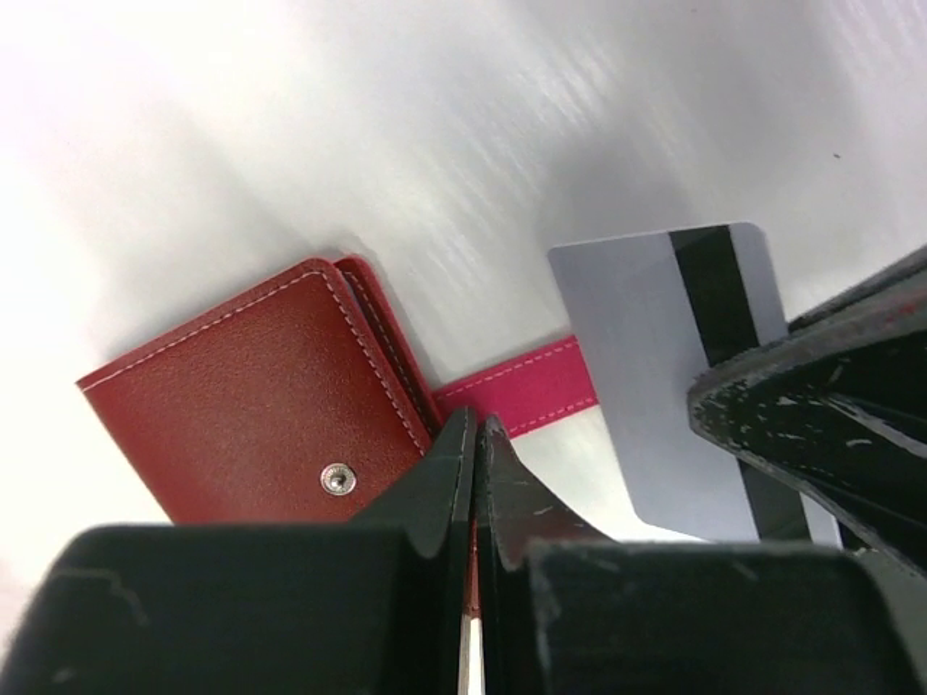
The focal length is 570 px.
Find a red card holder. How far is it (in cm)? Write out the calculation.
Position in the image: (294, 380)
Opposite edges: (146, 483), (408, 346)
Apparent span = sqrt((408 - 146)^2 + (483 - 346)^2) = 296 px
Actual span: about 7.7 cm
Distance = focal length * actual span / apparent span = 570 * 7.7 / 296 = 14.8 cm
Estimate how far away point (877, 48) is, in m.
0.13
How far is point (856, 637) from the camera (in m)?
0.03
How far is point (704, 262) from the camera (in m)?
0.11
